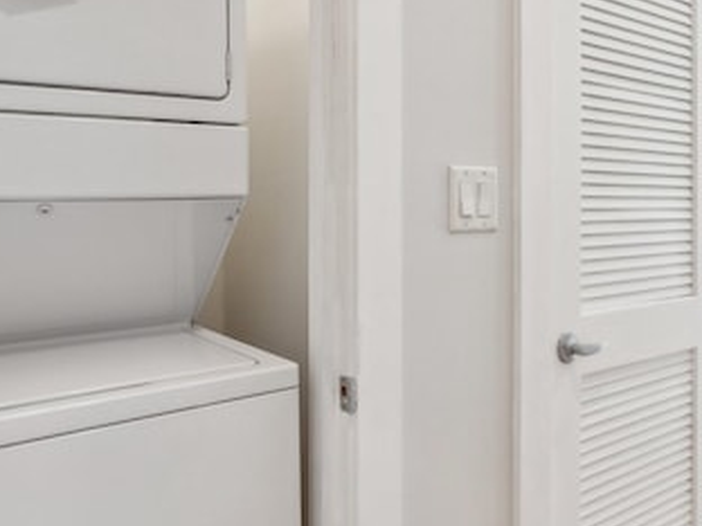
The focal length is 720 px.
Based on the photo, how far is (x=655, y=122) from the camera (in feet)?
5.35

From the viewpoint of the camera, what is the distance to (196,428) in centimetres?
106

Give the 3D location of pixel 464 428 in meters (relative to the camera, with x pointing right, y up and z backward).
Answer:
(0.21, -0.30, -1.34)

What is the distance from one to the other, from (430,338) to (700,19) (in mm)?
1144

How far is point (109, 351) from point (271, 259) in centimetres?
45

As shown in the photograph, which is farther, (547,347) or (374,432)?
(547,347)

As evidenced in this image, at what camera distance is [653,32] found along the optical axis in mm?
1606

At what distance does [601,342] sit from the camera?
1530mm

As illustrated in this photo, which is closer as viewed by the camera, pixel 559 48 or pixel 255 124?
pixel 559 48

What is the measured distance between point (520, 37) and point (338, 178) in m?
0.48

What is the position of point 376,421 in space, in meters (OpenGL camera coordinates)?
(0.05, -0.26, -1.20)

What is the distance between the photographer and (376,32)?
116 centimetres

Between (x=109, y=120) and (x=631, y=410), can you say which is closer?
(x=109, y=120)

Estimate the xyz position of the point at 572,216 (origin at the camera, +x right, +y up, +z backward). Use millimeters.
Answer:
(462, 96, -1453)

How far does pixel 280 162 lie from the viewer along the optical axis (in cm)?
156

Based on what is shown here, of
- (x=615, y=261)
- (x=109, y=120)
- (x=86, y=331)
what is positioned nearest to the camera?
(x=109, y=120)

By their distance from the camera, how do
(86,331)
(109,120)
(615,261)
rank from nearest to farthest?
(109,120) < (86,331) < (615,261)

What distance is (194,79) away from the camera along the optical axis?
118 cm

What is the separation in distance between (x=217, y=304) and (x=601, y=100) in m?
1.04

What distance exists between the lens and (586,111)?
1.49m

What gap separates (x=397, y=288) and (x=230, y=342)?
1.06 feet

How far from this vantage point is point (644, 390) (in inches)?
65.2

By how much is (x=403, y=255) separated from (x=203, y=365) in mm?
363
